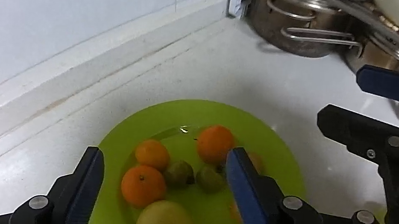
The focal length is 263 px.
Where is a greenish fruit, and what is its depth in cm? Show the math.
Position in the image: (179, 173)
Edges: (164, 177), (193, 171)
Apparent span = sqrt((193 - 164)^2 + (177 - 171)^2) = 30 px
Real span ≈ 2.7 cm
Depth = focal length * real span / apparent span = 263 * 2.7 / 30 = 23.7 cm
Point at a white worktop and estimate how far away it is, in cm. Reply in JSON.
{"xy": [202, 73], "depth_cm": 38.4}
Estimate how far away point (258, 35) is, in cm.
46.2
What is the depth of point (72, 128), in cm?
31.0
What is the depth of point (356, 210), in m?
0.215
